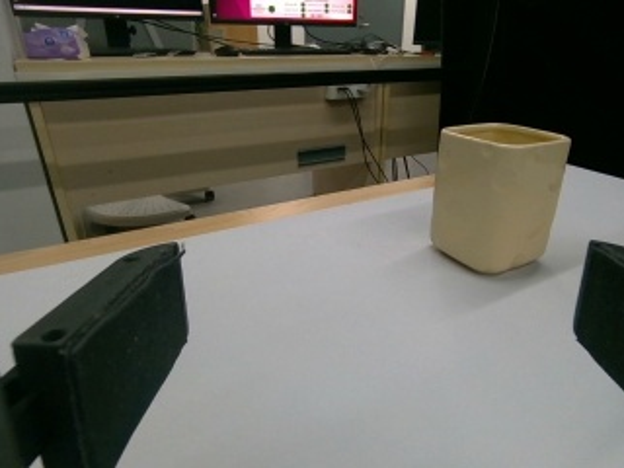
Width-wise, the cup seen at <500, 195> comes in at 0.10 m.
From the lens, the cup seen at <500, 195> is about 0.32 m away.
